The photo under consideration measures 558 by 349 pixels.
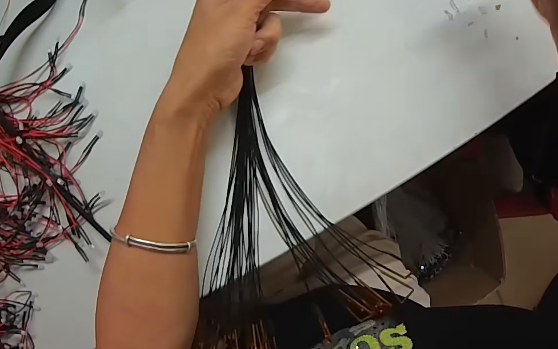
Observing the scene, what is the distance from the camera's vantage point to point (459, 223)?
97.1 centimetres

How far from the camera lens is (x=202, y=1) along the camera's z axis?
230mm

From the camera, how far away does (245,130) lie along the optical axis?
0.931ft

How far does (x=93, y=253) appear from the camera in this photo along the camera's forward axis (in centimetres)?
26.8

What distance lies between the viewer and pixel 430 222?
1.009 meters

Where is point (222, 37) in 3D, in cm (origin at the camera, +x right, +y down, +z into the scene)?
(-3.9, -8.9, 21.6)

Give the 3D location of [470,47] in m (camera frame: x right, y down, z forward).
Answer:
(0.192, -0.129, 0.301)

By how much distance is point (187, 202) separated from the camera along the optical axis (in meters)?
0.241

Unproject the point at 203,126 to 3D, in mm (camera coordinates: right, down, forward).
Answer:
(-53, -33, 241)

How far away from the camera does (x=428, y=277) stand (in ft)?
3.274

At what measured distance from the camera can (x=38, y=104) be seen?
0.276m

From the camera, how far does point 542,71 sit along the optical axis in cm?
30.4
